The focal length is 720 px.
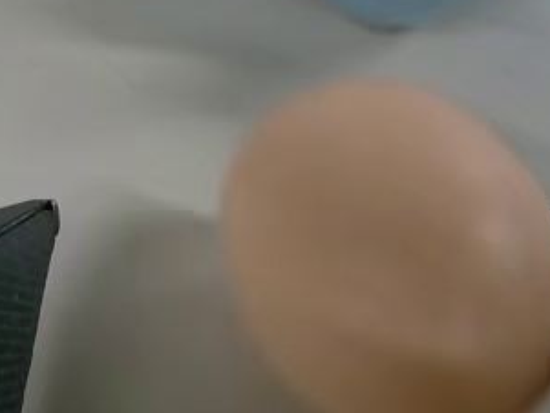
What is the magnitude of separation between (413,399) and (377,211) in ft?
0.066

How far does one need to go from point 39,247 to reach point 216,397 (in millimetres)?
30

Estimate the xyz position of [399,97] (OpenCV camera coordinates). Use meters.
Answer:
(0.015, -0.013, 0.085)

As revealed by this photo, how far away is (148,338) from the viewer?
10.0 centimetres

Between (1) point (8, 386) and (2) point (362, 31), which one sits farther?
(2) point (362, 31)

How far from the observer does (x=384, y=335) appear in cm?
7.6

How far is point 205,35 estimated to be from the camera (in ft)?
0.493

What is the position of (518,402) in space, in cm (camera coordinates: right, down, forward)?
(2.6, 2.1, 7.7)

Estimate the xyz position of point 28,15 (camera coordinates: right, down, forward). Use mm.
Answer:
(-53, -41, 152)

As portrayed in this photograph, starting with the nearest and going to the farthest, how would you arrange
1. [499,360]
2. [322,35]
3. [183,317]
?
[499,360]
[183,317]
[322,35]

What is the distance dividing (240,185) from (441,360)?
0.105 feet

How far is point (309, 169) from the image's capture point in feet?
0.269

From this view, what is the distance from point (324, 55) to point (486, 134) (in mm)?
68

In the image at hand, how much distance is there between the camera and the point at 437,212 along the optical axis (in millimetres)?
76

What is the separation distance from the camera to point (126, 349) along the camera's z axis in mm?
99

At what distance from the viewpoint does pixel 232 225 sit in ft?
0.294

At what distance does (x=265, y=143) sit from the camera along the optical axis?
0.089 meters

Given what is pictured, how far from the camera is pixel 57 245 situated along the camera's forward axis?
0.110m

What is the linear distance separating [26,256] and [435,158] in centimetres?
5.0

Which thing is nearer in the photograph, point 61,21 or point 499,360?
point 499,360

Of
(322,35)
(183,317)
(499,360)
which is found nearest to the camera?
(499,360)

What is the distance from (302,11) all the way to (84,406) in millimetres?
98

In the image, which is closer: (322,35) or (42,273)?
(42,273)
